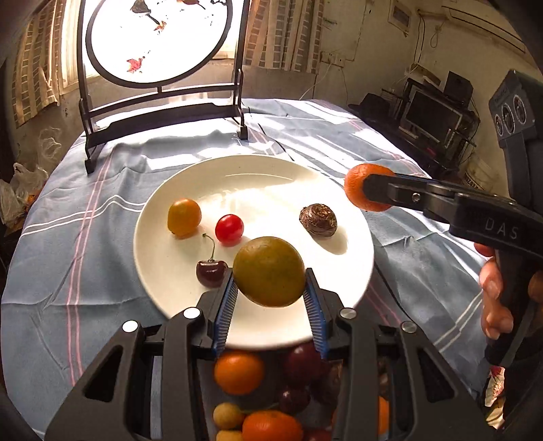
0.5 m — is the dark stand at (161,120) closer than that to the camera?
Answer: Yes
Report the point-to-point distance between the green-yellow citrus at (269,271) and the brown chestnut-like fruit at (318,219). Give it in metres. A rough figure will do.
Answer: 0.15
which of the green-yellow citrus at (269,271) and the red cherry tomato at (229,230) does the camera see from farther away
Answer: red cherry tomato
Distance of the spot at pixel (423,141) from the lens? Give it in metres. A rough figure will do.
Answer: 0.92
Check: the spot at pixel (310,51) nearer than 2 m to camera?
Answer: Yes
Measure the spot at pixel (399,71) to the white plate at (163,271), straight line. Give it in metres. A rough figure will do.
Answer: 1.90
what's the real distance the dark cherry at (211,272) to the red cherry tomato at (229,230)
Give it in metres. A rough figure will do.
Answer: 0.05
